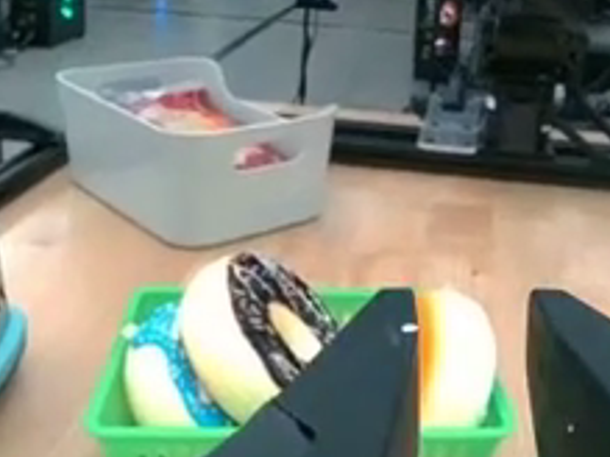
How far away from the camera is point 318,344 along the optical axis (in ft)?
1.225

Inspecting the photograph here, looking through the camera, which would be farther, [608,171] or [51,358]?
[608,171]

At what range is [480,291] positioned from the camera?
1.811 feet

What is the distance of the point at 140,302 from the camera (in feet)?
1.328

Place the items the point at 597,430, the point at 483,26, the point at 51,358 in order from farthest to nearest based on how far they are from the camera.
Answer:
the point at 483,26
the point at 51,358
the point at 597,430

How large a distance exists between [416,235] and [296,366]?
0.998 ft

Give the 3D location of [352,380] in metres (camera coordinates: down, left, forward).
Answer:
(0.013, -0.004, 0.081)

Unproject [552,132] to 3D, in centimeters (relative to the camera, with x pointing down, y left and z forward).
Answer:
(-8.8, -22.7, 80.4)

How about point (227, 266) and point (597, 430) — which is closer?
point (597, 430)

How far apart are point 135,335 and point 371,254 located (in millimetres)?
261

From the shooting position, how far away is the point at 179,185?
57.5 centimetres

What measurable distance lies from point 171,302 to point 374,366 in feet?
0.980

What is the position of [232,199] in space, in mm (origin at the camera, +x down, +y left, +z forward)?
(-20, 46, 595)

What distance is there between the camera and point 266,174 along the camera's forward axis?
0.605 meters

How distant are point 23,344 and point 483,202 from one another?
37.0 centimetres

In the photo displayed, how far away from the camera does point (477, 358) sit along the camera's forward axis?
338 millimetres

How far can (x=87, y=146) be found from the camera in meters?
0.659

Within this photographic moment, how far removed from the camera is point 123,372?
356 millimetres

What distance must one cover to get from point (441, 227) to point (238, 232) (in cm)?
14.7

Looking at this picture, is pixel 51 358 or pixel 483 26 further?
pixel 483 26

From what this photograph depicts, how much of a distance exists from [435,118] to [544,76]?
116mm

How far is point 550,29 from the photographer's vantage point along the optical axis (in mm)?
697

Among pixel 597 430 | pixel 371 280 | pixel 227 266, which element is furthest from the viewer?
pixel 371 280
